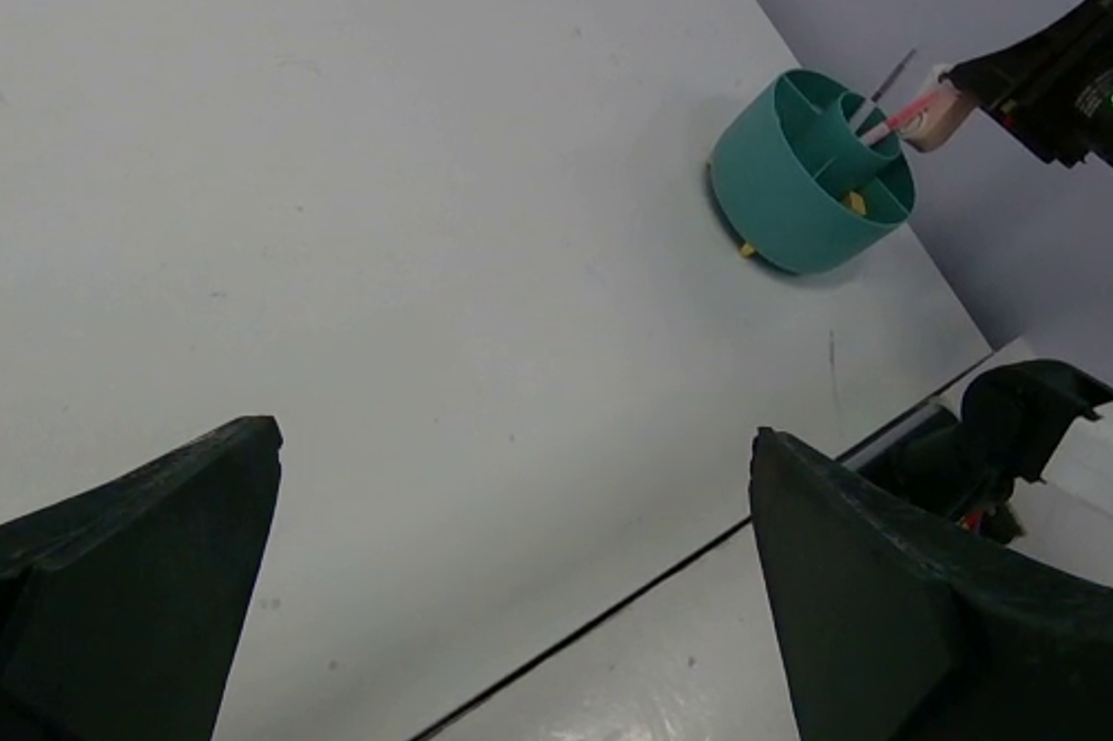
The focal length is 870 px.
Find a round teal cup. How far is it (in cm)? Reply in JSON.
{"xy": [777, 211], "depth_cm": 64.0}
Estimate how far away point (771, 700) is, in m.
0.506
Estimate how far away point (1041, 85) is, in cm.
54.8
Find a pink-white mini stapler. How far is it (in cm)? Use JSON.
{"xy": [937, 113], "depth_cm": 61.2}
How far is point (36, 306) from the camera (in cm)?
39.9
